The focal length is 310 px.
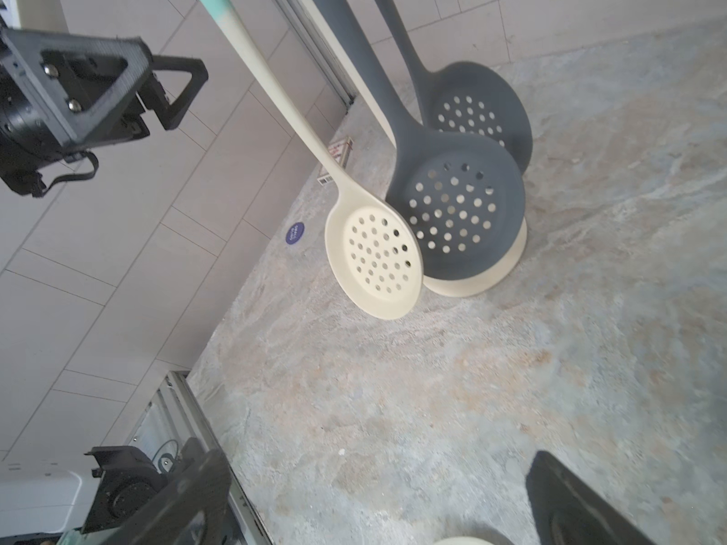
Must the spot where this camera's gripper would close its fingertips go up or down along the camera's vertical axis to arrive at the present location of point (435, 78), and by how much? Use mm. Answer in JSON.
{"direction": "up", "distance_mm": 207}

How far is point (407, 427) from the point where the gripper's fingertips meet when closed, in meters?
0.263

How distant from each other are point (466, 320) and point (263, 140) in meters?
0.609

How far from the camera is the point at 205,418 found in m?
0.554

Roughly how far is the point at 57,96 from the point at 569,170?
1.545ft

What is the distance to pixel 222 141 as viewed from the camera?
67.0 centimetres

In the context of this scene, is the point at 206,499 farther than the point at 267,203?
No

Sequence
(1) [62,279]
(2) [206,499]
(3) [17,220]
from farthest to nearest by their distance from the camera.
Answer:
(1) [62,279], (3) [17,220], (2) [206,499]

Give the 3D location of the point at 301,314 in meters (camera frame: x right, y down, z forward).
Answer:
(-0.106, 0.068, 0.525)

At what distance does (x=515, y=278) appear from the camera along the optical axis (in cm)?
33.1

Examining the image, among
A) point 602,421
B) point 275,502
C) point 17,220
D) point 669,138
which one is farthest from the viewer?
point 17,220

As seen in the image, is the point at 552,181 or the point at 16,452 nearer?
the point at 552,181

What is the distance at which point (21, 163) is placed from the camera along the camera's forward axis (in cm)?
29.4

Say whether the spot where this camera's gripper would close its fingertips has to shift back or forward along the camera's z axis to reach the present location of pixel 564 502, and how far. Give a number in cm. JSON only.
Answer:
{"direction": "back", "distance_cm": 2.2}

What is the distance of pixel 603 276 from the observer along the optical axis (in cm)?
28.1

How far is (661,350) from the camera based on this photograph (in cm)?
23.4

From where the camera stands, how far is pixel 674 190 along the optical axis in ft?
0.916

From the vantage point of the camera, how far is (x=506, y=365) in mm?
297

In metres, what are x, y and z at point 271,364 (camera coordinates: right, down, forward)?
(-0.152, 0.145, 0.511)

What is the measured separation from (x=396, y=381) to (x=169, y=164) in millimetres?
581

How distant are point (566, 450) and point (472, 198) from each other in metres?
0.210

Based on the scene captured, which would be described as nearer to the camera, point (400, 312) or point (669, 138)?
point (400, 312)

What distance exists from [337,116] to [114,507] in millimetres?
805

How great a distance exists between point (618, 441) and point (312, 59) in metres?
0.831

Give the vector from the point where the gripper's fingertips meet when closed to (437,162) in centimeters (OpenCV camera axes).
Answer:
(5.5, -13.8, 15.7)

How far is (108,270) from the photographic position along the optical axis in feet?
1.955

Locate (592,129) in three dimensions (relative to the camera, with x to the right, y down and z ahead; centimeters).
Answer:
(26.9, -15.5, 35.6)
